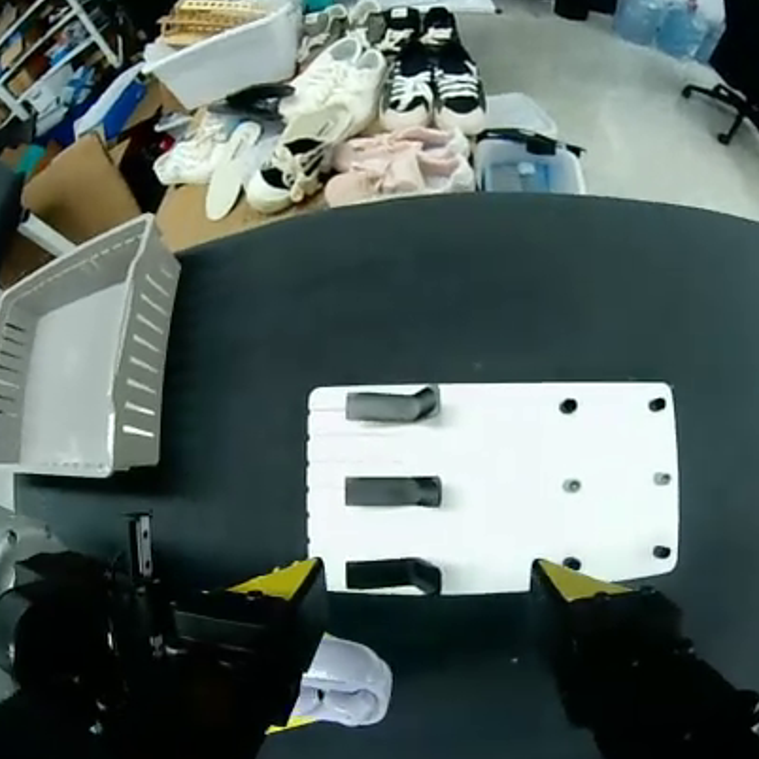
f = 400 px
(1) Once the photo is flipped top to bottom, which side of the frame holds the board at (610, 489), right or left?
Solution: Right.
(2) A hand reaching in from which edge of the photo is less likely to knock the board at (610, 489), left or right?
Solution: Left.
